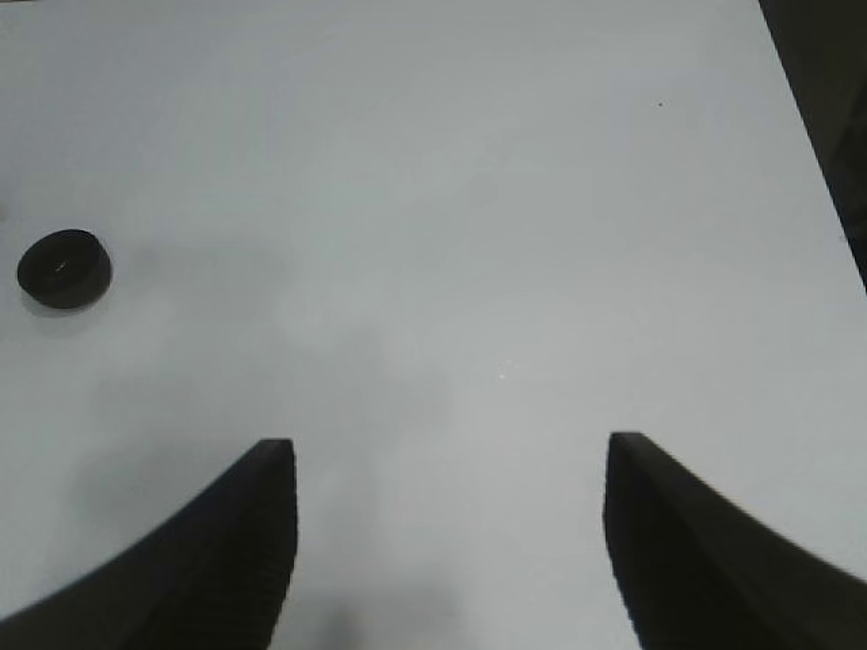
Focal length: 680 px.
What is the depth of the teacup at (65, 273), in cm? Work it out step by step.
Real size ≈ 4.8 cm
Edge pixels: (46, 235), (83, 308)
Size in pixels = √((83 - 46)² + (308 - 235)²) = 82 px
Depth = focal length · real size / size in pixels = 680 · 4.8 / 82 = 39.8 cm
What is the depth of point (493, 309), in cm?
39.9
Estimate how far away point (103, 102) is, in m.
0.502
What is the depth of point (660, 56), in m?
0.524
